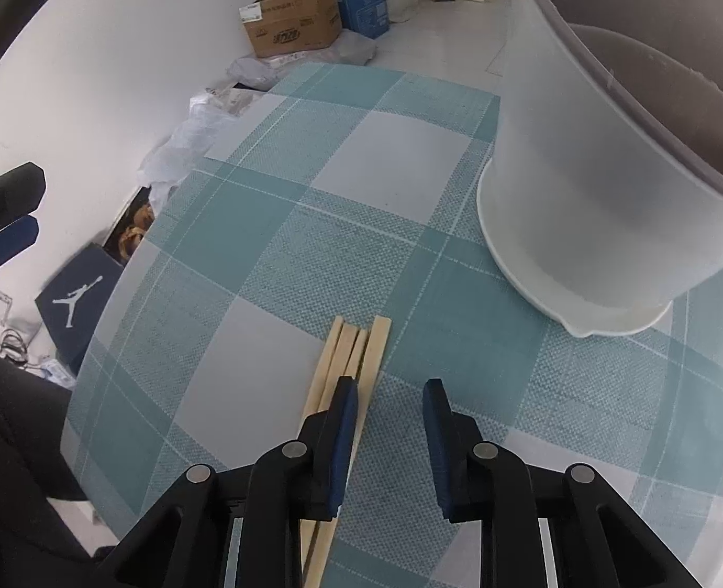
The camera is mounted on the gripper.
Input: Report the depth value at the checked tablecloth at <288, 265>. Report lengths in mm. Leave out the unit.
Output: 148
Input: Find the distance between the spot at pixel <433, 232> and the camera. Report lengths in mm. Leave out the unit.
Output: 142
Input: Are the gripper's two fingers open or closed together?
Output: The gripper's fingers are open, with a gap between them.
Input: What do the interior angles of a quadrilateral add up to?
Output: 360 degrees
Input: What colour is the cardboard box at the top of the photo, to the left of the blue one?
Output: The cardboard box is brown.
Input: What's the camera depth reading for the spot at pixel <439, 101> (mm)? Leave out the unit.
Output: 178
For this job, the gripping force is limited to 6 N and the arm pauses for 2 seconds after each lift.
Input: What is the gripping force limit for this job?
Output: 6 N
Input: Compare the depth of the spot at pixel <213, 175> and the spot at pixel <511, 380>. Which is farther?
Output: spot at pixel <213, 175>
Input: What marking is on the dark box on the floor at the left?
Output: A white jumping figure logo
